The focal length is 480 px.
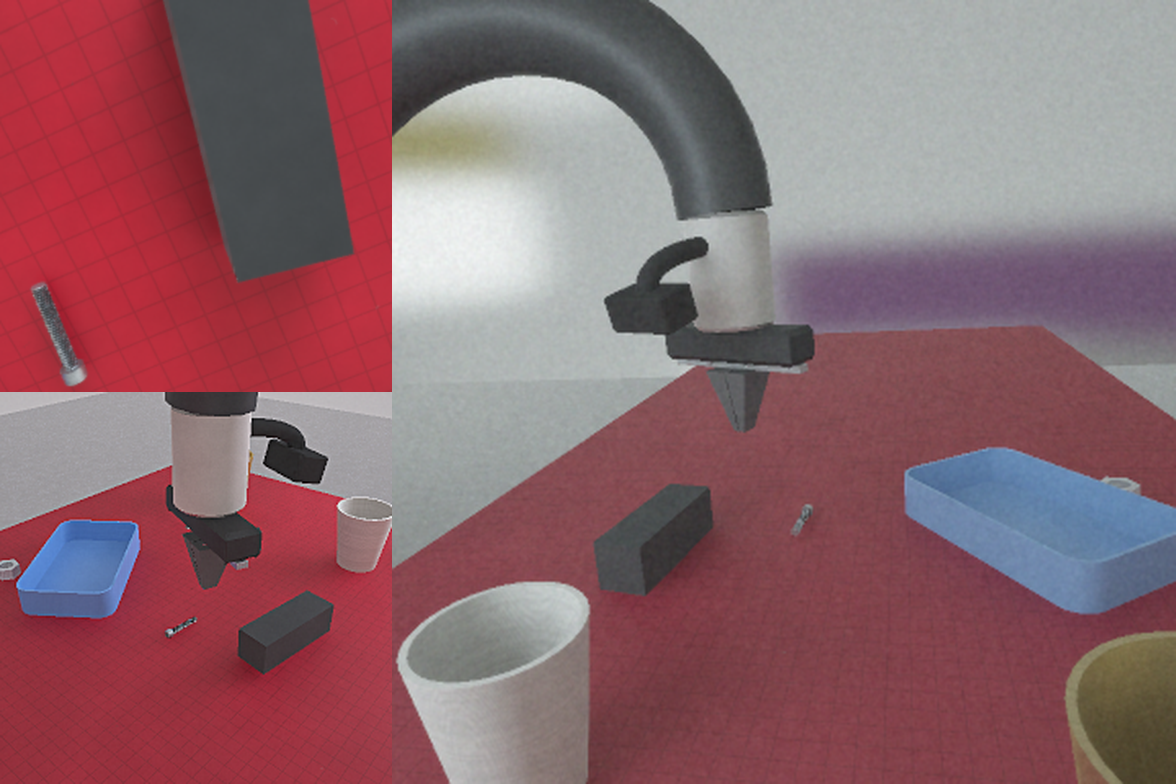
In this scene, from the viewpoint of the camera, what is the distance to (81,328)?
0.178m

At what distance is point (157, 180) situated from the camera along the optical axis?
16.7cm

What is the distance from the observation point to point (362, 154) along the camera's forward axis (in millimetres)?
170

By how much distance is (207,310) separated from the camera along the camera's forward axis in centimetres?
18.0

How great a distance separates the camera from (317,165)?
0.443 ft

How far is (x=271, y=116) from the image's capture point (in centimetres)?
13.1

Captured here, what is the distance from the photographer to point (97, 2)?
0.153 m

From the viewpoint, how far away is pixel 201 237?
17.3cm

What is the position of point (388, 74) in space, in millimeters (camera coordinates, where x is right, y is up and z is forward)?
(64, 41, 165)

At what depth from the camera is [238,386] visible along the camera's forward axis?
188mm
